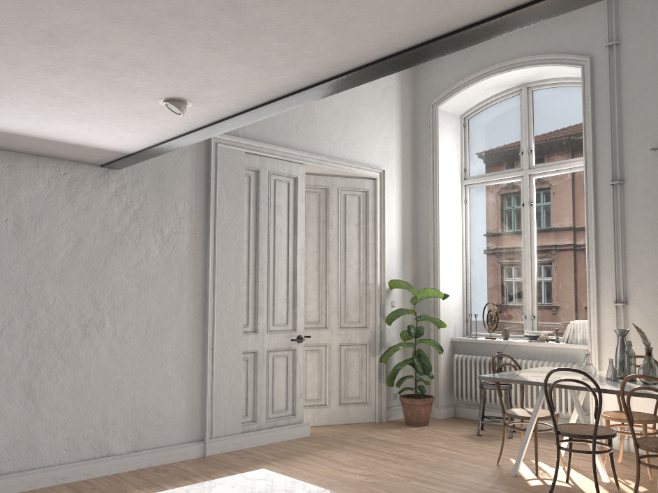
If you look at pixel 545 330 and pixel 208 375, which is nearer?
pixel 208 375

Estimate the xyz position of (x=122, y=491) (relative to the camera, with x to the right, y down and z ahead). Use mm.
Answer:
(-1493, 1770, 4450)

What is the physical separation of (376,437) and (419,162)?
340 centimetres

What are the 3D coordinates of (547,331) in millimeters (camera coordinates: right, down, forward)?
(2383, 929, 6725)

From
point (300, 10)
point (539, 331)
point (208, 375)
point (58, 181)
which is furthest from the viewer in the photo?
point (539, 331)

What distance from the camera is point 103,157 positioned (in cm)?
474

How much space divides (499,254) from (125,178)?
439 cm

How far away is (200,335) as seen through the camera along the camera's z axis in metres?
5.54

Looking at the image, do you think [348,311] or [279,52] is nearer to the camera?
[279,52]

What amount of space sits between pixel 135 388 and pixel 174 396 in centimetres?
38

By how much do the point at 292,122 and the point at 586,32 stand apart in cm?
310

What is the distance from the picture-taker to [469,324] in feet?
25.0

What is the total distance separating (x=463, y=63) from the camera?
7331mm

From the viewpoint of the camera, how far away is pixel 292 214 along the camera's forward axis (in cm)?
641

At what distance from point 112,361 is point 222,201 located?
174cm

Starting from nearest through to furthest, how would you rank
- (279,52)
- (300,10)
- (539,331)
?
(300,10) → (279,52) → (539,331)

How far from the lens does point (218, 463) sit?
522 cm

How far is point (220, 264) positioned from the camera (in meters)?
5.73

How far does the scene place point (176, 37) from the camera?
2.58 meters

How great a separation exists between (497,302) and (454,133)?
217 cm

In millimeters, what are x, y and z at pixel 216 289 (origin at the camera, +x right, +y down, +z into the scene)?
(-1032, 392, 5683)

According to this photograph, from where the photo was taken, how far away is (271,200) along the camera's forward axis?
20.4 ft

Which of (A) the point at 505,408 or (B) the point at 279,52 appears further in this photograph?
(A) the point at 505,408
